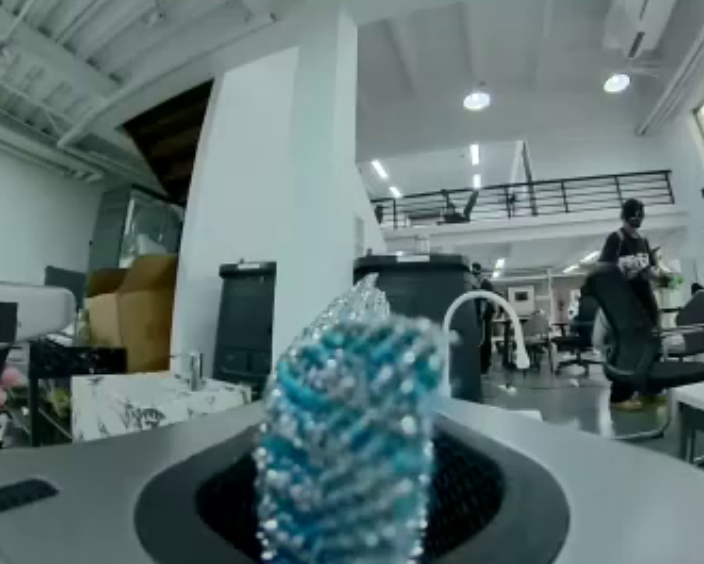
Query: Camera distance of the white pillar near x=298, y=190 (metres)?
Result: 1.175
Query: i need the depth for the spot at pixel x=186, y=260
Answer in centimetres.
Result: 170.4
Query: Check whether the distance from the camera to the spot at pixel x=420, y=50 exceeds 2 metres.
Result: yes
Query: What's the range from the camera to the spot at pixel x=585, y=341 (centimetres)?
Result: 333.5
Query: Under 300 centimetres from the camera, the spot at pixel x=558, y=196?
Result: no
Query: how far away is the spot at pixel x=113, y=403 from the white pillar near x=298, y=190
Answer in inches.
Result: 36.3
